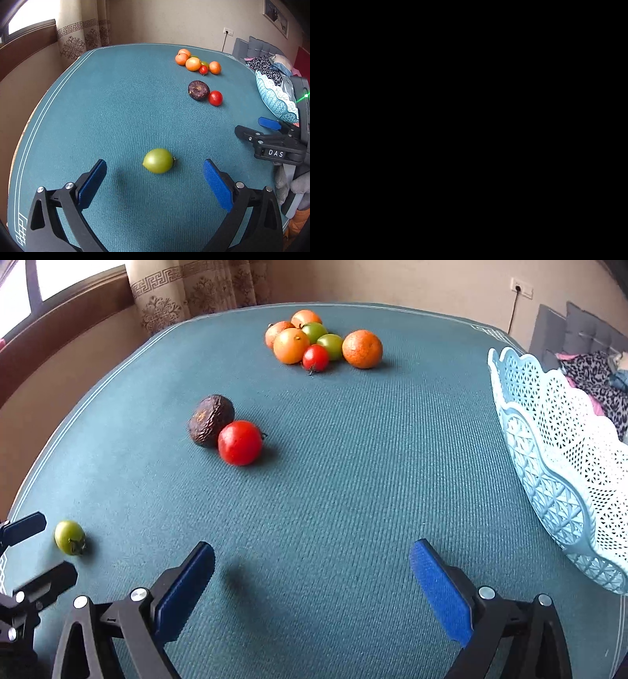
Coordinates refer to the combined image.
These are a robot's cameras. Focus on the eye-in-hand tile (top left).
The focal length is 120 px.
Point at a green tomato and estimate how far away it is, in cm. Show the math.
Position in the image: (158, 160)
Edge pixels: (149, 171), (167, 150)
Span in the image = √((167 − 149)² + (171 − 150)²) = 28 px
True span ≈ 2.9 cm
Distance = focal length × true span / span in the image = 120 × 2.9 / 28 = 12.4 cm
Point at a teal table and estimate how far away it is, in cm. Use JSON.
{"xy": [116, 116], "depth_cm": 17.3}
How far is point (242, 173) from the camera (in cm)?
12.5
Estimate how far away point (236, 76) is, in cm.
31.0
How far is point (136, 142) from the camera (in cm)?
15.0
